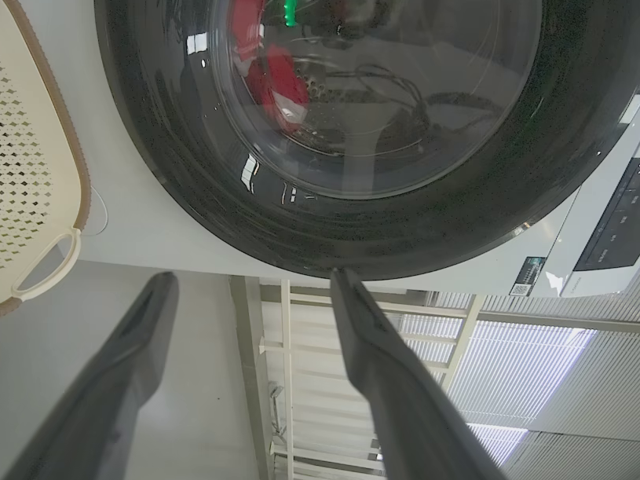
> Let me know the depth of point (x=143, y=29). In centimeters, please.
About 31 cm.
> Which one is closer up, point (x=466, y=443) or point (x=494, y=319)?
The nearer one is point (x=466, y=443).
> What depth would a depth sensor at the camera report for point (x=409, y=88) in centimeters?
40 cm, roughly.
